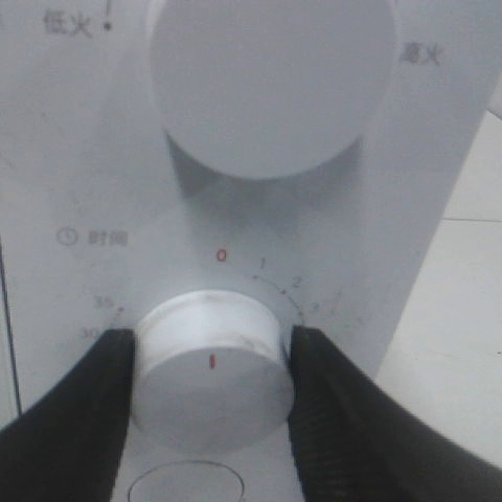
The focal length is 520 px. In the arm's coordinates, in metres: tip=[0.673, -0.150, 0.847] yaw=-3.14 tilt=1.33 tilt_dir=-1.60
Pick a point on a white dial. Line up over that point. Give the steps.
White dial: pixel (268, 86)
Spot straight below the gripper: (209, 366)
Offset right in the image ≈ -0.001 m
Offset up in the image ≈ -0.006 m (measured in the arm's xy plane; from this camera angle, the point appears above the landing spot)
Image right, in the arm's axes = (cos(yaw), sin(yaw)) = (cos(-3.14), sin(-3.14)) = (-1.000, -0.002)
Image up, in the arm's axes = (-sin(yaw), cos(yaw)) = (0.002, -1.000)
Move = offset right · image right + offset up · image up = -0.001 · (-1.000, -0.002) + (-0.006) · (0.002, -1.000) = (0.001, 0.006) m
New position = tip + move = (0.673, -0.150) + (0.001, 0.006) = (0.674, -0.144) m
Distance to move = √(0.001² + 0.006²) = 0.006 m
Lined up before moving (within 0.02 m)? 0.006 < 0.02, so yes
